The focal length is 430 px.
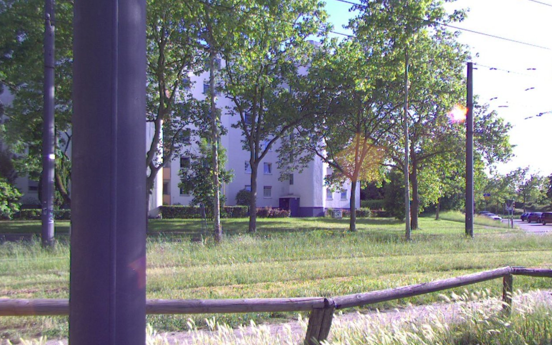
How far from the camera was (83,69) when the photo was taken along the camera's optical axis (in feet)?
6.15

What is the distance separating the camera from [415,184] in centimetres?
4224

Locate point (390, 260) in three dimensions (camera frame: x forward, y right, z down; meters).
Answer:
(10.70, 2.86, 2.12)

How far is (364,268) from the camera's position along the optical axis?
947cm

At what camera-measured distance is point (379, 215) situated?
50357 millimetres

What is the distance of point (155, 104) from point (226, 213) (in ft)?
75.5

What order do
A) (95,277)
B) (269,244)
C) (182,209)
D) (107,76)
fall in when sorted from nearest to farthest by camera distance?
(107,76) → (95,277) → (269,244) → (182,209)

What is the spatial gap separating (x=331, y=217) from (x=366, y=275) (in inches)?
1411

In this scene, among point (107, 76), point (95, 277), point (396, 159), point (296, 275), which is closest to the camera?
point (107, 76)

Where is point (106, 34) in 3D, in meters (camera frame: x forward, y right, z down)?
(1.89, -0.72, -0.56)

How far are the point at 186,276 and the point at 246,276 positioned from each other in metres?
1.15

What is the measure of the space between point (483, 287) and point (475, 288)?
0.28m

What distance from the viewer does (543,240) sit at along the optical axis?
17752mm

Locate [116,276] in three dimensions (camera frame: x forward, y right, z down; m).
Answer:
(7.62, -2.82, 1.79)

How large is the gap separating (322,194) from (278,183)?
7.39m

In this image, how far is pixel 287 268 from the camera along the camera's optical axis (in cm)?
923

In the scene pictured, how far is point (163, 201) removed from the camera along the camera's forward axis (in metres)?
43.8

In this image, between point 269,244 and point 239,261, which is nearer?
point 239,261

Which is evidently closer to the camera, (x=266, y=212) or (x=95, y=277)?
(x=95, y=277)

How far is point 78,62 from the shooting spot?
6.01ft

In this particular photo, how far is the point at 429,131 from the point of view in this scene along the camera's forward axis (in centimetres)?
3625

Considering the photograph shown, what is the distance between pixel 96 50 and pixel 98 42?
0.10ft
